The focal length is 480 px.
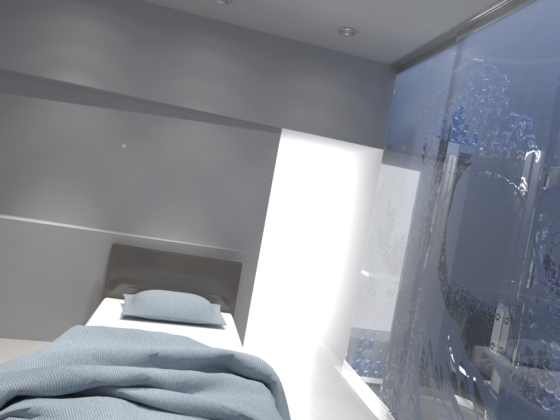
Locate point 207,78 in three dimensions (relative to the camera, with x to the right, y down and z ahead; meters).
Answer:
(-0.59, -1.08, 3.98)

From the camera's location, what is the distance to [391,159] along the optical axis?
13.5 ft

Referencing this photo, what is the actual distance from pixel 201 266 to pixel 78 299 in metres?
0.98

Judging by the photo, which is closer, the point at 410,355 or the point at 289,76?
the point at 410,355

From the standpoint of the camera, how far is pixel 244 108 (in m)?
4.06

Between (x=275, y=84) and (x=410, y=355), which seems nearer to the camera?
(x=410, y=355)

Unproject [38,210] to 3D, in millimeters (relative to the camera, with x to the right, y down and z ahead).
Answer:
(-1917, 2, 3841)

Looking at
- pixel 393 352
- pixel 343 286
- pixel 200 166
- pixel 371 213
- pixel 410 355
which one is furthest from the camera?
pixel 343 286

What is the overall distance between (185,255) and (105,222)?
0.70 meters

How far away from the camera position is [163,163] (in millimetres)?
4005

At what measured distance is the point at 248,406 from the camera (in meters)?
2.03

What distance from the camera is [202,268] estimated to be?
3.89m

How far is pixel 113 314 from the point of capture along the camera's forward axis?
331 cm

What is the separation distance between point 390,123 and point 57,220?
9.54ft

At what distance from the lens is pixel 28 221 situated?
143 inches

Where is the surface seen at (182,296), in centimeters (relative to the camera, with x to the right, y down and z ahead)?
(-70, 62, 352)

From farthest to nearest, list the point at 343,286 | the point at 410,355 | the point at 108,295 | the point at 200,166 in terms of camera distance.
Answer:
the point at 343,286, the point at 200,166, the point at 108,295, the point at 410,355

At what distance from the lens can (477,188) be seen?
9.17 ft

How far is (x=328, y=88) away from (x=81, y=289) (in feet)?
8.61

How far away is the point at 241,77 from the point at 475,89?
1.88m

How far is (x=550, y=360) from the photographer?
6.67 feet

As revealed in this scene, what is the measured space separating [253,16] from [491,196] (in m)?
2.25
